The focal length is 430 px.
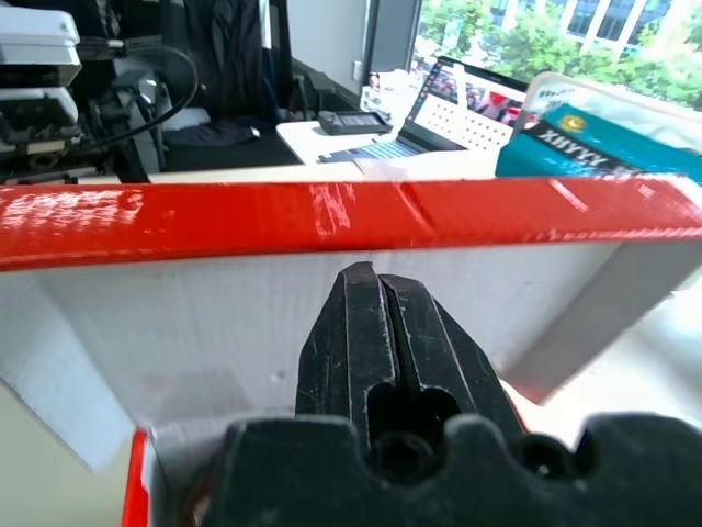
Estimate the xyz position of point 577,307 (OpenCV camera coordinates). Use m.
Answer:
(0.127, 0.025, 0.235)

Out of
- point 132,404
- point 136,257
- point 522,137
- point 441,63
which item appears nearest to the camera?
point 136,257

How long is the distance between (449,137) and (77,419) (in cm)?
84.6

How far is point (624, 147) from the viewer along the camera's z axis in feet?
1.538

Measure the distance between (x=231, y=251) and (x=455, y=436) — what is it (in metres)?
0.078

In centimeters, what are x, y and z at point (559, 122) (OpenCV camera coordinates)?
(25.8, -16.8, 51.6)

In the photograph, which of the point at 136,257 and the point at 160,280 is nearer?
the point at 136,257

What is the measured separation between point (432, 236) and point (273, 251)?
47 millimetres

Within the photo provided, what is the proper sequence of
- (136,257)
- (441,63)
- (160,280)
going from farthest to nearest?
(441,63), (160,280), (136,257)

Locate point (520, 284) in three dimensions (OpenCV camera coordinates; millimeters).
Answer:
(84, 11, 207)

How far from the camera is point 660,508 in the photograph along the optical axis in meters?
0.051

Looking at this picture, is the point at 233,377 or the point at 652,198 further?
the point at 233,377

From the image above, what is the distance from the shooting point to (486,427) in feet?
0.204

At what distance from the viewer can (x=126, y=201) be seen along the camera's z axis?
124 millimetres

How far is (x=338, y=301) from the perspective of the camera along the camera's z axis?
0.080 metres

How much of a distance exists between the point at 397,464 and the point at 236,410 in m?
0.193

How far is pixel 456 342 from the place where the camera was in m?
0.072

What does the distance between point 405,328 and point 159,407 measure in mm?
190

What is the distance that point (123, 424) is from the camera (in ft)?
0.697

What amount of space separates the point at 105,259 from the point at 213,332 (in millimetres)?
89

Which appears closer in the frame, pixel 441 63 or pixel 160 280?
pixel 160 280

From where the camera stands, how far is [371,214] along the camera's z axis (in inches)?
5.21

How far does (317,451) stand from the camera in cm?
5.7
